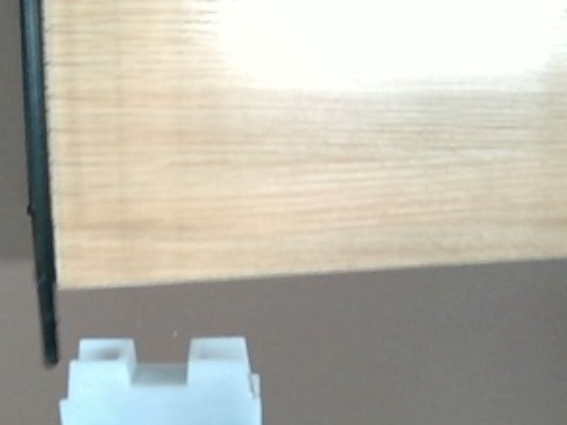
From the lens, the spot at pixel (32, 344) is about 0.46 metres away.
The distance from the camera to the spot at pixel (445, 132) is 0.35 metres.
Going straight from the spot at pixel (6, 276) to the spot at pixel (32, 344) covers 0.05 metres.
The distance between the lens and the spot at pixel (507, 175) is 0.36 metres.
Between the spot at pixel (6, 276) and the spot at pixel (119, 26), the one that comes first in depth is the spot at pixel (119, 26).
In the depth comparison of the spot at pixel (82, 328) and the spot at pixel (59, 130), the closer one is the spot at pixel (59, 130).
